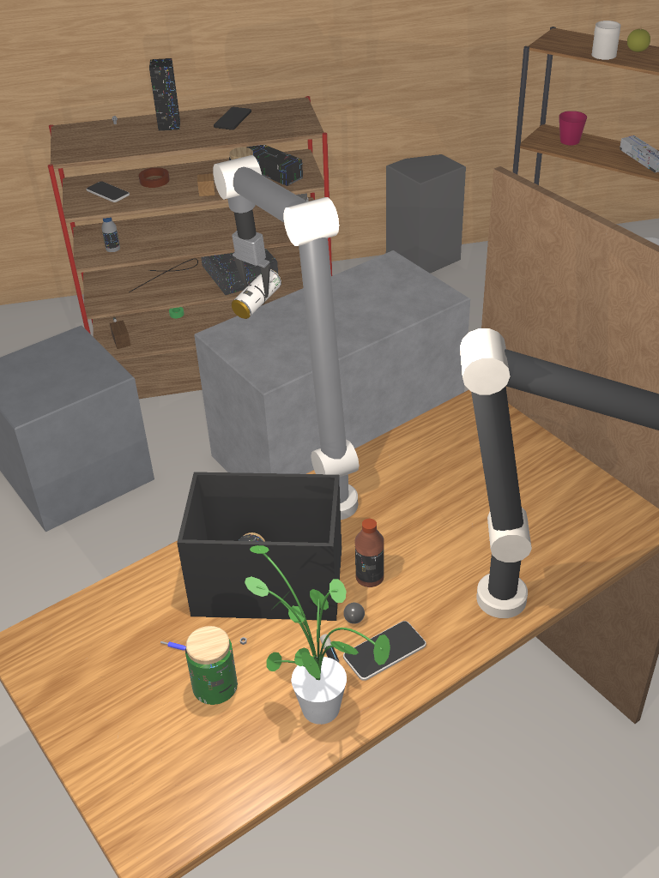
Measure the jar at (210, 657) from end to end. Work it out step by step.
Physical size ≈ 15.2 cm
Opposite edges: (204, 626), (219, 703)
Size in the image = √((219 - 204)² + (703 - 626)²) = 78 px
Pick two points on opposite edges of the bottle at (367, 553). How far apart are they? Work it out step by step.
Physical size ≈ 5.8 cm
Opposite edges: (355, 553), (383, 553)
Size in the image = 383 - 355 = 28 px
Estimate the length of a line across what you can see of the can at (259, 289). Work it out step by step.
Physical size ≈ 13.9 cm
Opposite edges: (236, 314), (276, 273)
Size in the image = √((276 - 236)² + (314 - 273)²) = 57 px
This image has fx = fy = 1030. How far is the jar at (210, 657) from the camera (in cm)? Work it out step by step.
Depth = focal length · physical size / size in the image = 1030 · 15.2 / 78 = 200.7 cm
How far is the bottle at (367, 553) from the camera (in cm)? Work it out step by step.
Depth = focal length · physical size / size in the image = 1030 · 5.8 / 28 = 213.4 cm
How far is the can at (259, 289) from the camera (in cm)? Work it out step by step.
Depth = focal length · physical size / size in the image = 1030 · 13.9 / 57 = 251.2 cm
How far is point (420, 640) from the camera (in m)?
2.047
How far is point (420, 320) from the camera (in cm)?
328.2
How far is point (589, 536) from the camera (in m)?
2.257
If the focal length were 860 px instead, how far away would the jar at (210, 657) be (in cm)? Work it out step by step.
Depth = focal length · physical size / size in the image = 860 · 15.2 / 78 = 167.6 cm
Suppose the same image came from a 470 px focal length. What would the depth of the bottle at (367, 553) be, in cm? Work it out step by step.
Depth = focal length · physical size / size in the image = 470 · 5.8 / 28 = 97.4 cm
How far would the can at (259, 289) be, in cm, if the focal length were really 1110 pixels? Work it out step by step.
Depth = focal length · physical size / size in the image = 1110 · 13.9 / 57 = 270.7 cm
